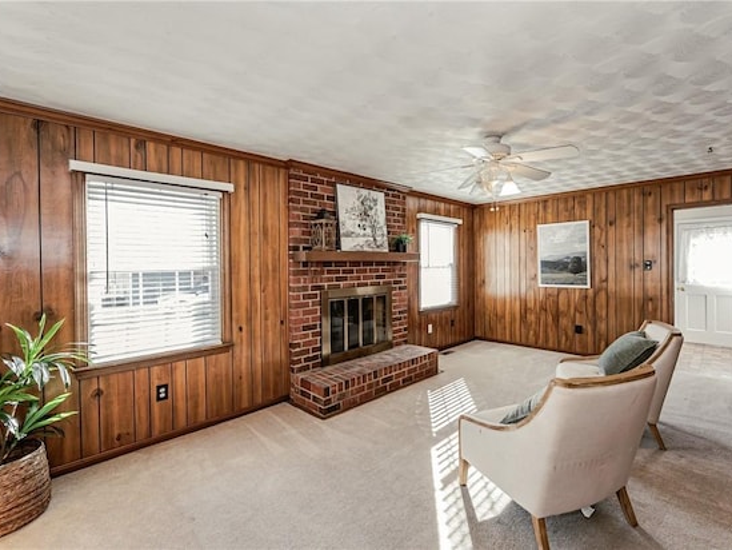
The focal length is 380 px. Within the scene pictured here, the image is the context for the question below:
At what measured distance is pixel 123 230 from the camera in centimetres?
283

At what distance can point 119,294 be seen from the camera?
9.26 ft

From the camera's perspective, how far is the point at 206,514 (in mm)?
2114

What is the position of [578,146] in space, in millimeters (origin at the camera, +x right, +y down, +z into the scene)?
(1792, -1084, 3155)

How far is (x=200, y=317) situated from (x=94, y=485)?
127cm

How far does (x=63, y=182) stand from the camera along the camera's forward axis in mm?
2594

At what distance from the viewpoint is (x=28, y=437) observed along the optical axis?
239 cm

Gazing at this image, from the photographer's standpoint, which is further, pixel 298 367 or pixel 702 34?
pixel 298 367

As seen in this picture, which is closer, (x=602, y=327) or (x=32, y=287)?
(x=32, y=287)

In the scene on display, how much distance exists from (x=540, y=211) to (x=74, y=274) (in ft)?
17.9

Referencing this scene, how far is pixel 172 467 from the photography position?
2615 mm

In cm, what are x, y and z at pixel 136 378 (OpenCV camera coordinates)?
(-166, 75, 289)

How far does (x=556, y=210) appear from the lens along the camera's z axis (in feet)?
17.7

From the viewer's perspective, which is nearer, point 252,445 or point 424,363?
point 252,445

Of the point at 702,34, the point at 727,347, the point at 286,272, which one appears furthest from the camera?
the point at 727,347

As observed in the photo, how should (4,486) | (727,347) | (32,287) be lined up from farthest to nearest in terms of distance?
(727,347)
(32,287)
(4,486)

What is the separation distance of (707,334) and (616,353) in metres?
3.84

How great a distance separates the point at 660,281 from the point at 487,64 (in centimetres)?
420

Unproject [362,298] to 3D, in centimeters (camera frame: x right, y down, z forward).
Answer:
(-4, 27, 440)

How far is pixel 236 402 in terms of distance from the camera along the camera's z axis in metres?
3.43

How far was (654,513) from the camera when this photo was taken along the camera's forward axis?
1935mm

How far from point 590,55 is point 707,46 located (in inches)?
20.1

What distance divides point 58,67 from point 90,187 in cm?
90
